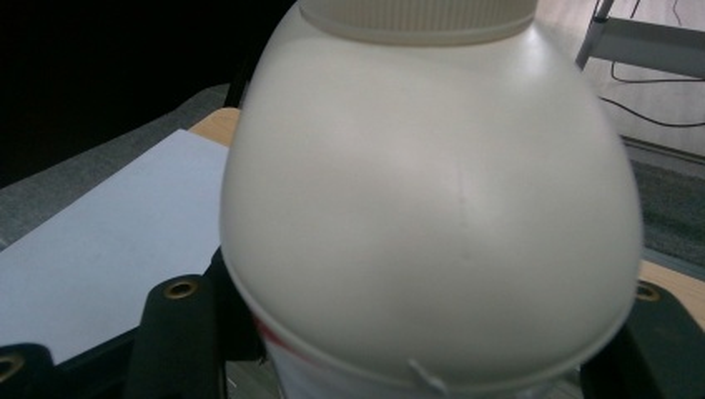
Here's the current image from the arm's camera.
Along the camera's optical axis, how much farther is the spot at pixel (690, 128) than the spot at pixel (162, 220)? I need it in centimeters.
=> around 104.1 cm
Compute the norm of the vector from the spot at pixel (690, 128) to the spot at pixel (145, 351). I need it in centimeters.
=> around 194.5 cm
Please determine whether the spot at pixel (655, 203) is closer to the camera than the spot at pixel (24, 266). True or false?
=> false
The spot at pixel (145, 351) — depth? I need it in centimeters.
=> around 6.0 cm
